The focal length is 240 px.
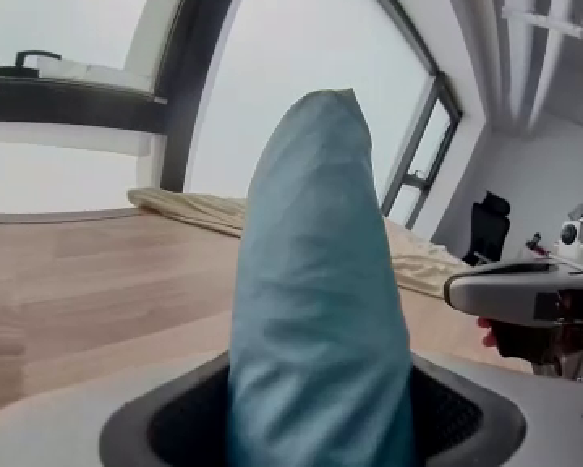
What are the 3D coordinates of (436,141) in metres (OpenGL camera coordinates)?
(1.507, 0.967, -2.210)

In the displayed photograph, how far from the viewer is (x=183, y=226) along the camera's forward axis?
0.451m

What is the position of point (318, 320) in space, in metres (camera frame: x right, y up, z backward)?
(0.010, -0.033, -0.090)

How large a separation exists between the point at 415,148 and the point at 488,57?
3.123 ft

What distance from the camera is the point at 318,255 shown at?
3.86 inches

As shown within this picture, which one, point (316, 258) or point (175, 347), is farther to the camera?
point (175, 347)

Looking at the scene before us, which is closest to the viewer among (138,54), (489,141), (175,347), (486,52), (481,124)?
(175,347)

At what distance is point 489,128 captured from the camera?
90.60 inches

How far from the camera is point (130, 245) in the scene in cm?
34.5

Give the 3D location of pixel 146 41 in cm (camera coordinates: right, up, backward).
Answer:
(-43.0, 54.8, -54.7)

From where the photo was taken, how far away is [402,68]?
51.56 inches

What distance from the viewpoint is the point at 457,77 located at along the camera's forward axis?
4.659 ft

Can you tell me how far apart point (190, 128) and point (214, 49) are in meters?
0.245

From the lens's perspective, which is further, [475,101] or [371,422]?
[475,101]

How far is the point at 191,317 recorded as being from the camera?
0.893 ft

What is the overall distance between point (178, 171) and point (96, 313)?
59.3cm

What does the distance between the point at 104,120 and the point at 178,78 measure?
238 mm

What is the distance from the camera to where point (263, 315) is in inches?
3.79

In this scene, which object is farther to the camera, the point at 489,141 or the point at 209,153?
the point at 489,141

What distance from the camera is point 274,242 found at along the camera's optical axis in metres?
0.104

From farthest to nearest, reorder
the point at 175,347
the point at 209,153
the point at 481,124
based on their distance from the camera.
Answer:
1. the point at 481,124
2. the point at 209,153
3. the point at 175,347

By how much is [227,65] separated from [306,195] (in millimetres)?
876

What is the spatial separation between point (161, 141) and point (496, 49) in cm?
211.3
